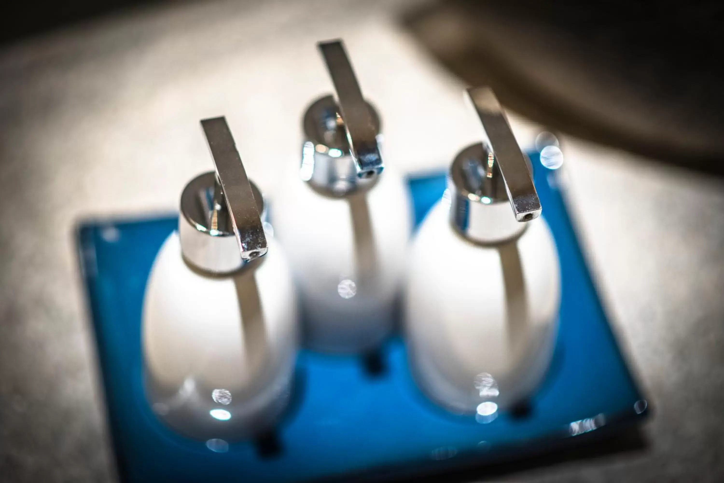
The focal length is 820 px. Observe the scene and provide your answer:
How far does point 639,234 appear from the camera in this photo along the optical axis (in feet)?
1.89

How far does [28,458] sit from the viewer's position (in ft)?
1.57

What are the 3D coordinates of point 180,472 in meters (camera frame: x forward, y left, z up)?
(0.44, 0.10, -0.12)

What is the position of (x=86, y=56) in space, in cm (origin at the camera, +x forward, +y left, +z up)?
(67, 22, 15)

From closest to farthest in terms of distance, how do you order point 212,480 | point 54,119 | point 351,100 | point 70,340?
point 351,100, point 212,480, point 70,340, point 54,119

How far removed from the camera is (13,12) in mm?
681

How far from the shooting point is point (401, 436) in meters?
0.45

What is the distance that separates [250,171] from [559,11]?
0.86 feet

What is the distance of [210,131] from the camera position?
0.35 meters

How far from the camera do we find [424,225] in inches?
16.3

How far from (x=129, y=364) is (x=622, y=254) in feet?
1.09

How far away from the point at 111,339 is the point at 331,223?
0.17 metres

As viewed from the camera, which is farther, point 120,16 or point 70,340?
point 120,16

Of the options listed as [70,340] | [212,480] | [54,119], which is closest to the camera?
[212,480]

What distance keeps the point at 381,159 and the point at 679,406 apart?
0.27 metres

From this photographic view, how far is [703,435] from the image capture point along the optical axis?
49 centimetres

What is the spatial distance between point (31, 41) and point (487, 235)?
0.47m

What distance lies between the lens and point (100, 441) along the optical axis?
0.49 meters

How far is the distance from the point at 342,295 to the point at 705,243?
0.29 metres

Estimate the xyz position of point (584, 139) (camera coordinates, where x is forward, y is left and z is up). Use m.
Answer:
(0.62, -0.17, 0.08)

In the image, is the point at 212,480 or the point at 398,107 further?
the point at 398,107

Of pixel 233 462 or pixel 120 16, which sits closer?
pixel 233 462

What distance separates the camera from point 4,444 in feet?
1.59
